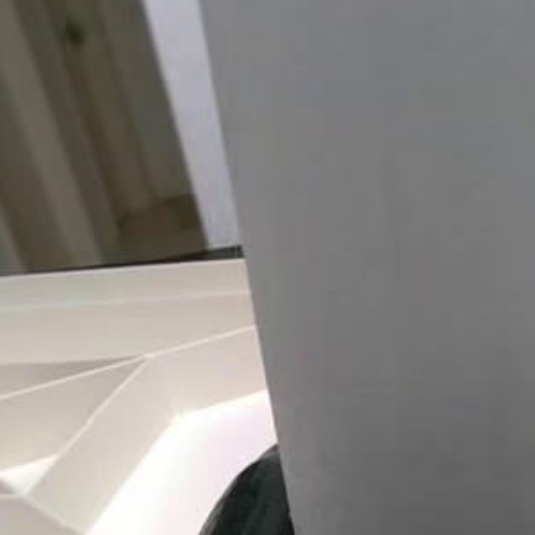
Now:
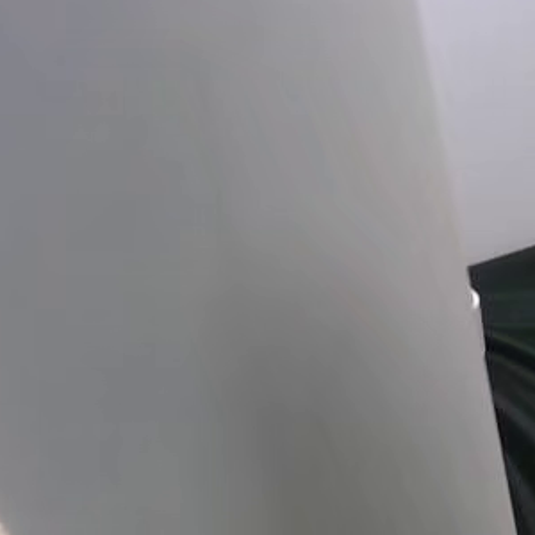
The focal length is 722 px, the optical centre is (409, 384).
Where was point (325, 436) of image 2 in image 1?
out of view
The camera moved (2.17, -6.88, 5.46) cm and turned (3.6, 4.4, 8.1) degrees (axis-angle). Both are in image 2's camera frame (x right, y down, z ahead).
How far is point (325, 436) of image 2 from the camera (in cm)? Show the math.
Same point in image 1: out of view, so can't triangulate
Estimated depth ≈ 5.8 cm
